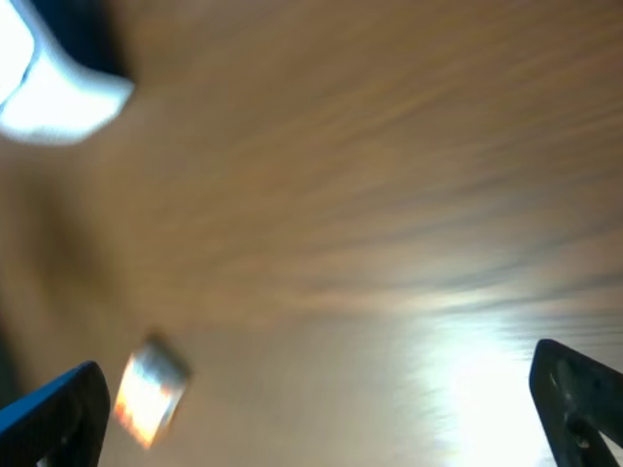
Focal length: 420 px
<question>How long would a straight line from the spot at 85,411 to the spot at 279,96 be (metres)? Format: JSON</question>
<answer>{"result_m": 0.209}</answer>
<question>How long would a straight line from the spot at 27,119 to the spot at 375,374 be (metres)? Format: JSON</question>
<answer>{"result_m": 0.309}</answer>
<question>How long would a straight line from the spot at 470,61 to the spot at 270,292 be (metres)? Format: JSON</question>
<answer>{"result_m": 0.191}</answer>
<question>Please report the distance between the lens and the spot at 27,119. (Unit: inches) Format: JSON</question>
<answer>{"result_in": 12.1}</answer>
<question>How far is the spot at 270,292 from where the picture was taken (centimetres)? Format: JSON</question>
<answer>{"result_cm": 30.1}</answer>
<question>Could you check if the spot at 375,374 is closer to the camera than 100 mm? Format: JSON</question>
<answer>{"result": false}</answer>
